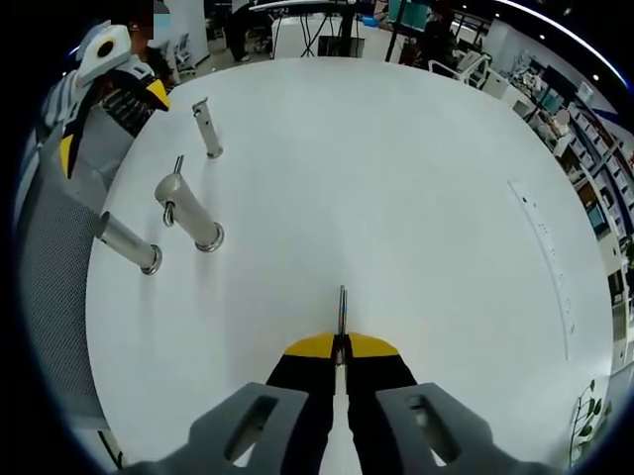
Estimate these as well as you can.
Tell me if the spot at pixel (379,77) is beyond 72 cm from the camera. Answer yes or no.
No.
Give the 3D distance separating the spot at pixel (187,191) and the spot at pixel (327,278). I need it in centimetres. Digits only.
10
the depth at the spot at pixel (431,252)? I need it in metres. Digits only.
0.15
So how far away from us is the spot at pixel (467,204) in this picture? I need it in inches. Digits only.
7
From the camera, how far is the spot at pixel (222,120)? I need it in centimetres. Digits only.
21
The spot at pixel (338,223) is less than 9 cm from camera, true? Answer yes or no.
No.
